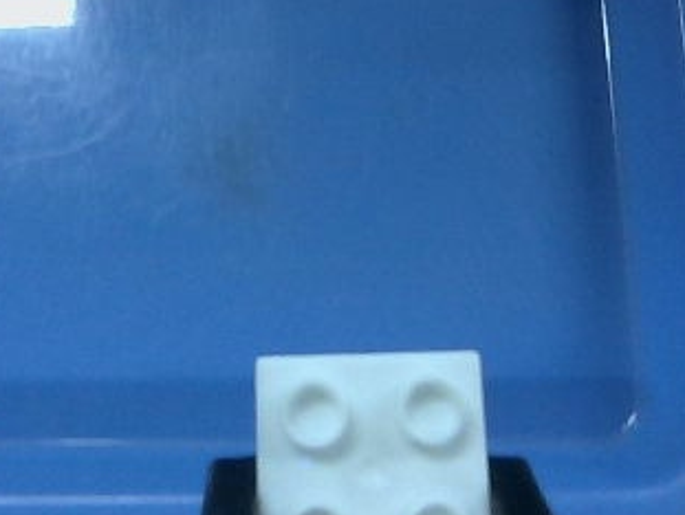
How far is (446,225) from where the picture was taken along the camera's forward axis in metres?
0.30

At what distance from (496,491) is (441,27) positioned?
186 millimetres

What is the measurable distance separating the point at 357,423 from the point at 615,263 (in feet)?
0.54

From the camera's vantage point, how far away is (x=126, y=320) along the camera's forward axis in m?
0.29

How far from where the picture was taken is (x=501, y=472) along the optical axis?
0.16m

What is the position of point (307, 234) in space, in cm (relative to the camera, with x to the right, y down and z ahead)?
(-1.0, -0.7, 29.5)

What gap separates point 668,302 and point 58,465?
0.17 meters

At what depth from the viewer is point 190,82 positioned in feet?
0.99

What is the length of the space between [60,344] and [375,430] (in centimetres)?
16.3

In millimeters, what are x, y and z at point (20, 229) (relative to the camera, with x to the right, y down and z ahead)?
(-93, -8, 292)

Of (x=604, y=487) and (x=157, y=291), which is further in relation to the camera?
(x=157, y=291)

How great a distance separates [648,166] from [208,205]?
0.406 feet

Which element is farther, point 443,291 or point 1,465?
point 443,291

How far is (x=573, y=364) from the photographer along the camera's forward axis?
0.954ft

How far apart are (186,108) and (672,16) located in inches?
5.47

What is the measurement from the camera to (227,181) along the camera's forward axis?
296 mm

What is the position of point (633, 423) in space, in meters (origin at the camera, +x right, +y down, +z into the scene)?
(0.078, 0.044, 0.285)

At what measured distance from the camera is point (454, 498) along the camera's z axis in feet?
0.48

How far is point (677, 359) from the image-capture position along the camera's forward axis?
0.27m

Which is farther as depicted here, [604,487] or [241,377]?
[241,377]

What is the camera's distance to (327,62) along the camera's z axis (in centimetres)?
30.3
